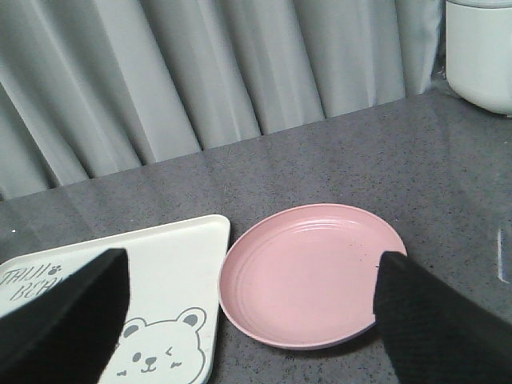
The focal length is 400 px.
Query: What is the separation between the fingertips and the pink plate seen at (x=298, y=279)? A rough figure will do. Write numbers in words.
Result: thirty-three centimetres
